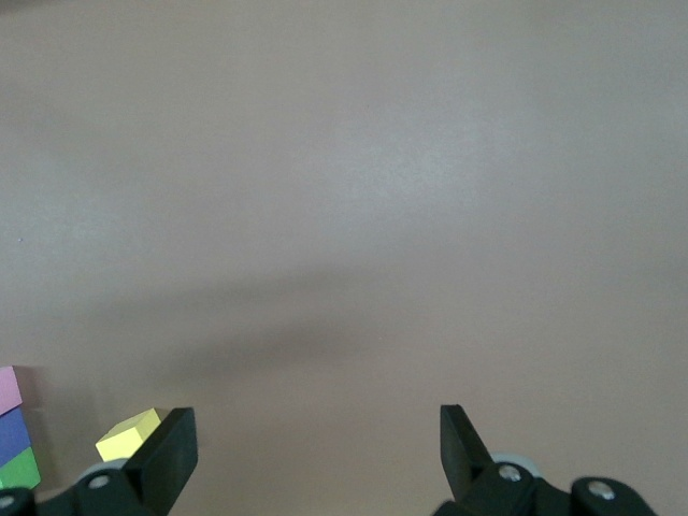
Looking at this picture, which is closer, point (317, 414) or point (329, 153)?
point (329, 153)

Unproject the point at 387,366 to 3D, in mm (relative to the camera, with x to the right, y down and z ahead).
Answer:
(61, 159, 621)

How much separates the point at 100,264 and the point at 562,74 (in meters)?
0.718

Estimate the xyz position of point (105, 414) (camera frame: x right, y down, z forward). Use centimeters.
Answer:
(-36.7, 23.6, 62.9)

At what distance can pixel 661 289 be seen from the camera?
607 millimetres

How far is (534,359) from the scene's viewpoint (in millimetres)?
619

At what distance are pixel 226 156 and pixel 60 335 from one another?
0.367 meters

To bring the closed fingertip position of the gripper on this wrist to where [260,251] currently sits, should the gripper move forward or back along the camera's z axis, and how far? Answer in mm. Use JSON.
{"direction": "forward", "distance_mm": 441}

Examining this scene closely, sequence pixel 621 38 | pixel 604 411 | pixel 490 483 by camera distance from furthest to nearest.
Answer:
pixel 604 411 > pixel 621 38 > pixel 490 483

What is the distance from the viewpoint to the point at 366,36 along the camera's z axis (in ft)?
1.887

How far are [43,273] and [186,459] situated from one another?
611 mm

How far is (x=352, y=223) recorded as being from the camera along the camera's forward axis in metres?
0.600

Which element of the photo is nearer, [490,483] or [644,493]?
[490,483]

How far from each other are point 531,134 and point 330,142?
28.6 centimetres

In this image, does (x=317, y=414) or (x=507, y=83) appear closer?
(x=507, y=83)

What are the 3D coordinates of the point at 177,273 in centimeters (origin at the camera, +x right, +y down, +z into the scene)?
(-24.7, 2.0, 60.8)

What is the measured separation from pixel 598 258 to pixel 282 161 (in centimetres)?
48.0

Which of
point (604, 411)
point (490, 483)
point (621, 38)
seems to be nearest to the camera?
point (490, 483)

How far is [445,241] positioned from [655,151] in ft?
1.064

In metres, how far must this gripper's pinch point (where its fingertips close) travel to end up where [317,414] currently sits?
0.498

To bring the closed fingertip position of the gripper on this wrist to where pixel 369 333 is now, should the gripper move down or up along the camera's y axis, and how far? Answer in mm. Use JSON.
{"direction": "down", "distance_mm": 50}

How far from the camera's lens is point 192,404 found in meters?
0.627

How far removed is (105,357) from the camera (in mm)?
620

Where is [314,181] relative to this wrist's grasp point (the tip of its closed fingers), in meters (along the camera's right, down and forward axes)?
(-0.035, -0.172, 0.431)

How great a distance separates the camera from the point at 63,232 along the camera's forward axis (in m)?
0.603

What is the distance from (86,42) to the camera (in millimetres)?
577

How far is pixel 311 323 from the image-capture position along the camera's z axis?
0.615 metres
